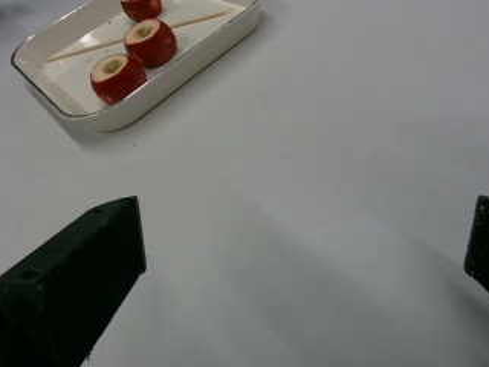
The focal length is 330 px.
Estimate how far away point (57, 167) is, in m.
0.183
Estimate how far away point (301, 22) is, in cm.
21.5
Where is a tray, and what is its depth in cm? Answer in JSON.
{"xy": [171, 81], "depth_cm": 19.0}
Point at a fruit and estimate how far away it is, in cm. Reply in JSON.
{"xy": [116, 75], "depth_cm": 18.3}
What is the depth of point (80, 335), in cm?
6.2
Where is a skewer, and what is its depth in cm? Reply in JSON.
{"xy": [202, 19], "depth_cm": 24.0}
